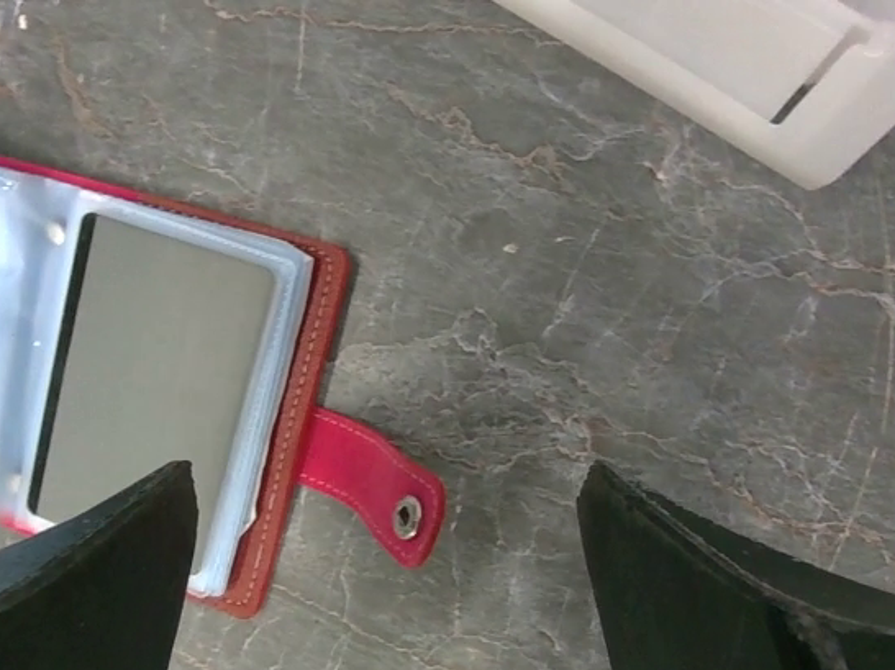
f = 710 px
From the hand's current position, the pale grey credit card located at (169,302) is to the left.
The separation between the fingertips and the card holder located at (323,451) measures 40 millimetres.
Along where the gripper points, the separation between its tips and the pale grey credit card located at (169,302) is 58 millimetres.
